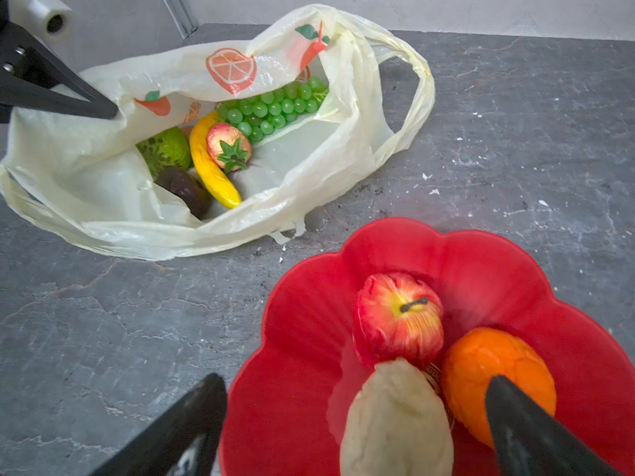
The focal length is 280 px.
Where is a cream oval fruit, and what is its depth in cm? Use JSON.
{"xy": [396, 418], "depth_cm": 15.3}
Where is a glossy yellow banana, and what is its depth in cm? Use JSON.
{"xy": [211, 168], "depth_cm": 33.7}
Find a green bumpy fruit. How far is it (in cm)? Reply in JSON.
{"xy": [166, 149], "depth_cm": 34.4}
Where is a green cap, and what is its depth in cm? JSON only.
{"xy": [234, 154], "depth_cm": 34.5}
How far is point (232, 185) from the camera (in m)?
0.361
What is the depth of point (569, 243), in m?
0.270
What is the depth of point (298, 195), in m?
0.230
